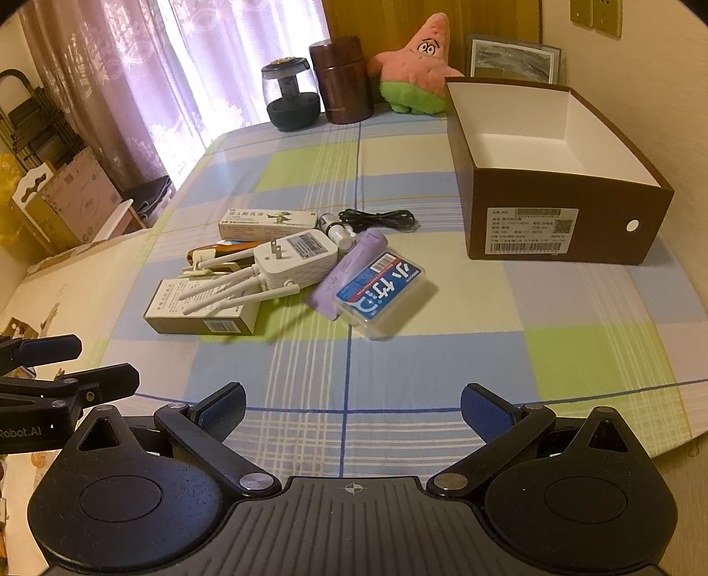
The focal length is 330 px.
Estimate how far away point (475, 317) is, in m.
0.313
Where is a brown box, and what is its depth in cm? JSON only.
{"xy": [552, 183], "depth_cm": 25.4}
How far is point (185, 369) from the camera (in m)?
0.334
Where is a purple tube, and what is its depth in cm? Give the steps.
Position in the image: (372, 243)
Opposite edges: (318, 312), (377, 229)
Apparent size = √((377 − 318)² + (312 − 229)²) = 102 px
Physical size ≈ 11.3 cm
Distance from the camera = focal length × physical size ÷ apparent size = 330 × 11.3 ÷ 102 = 36.6 cm
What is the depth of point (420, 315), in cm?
32.7
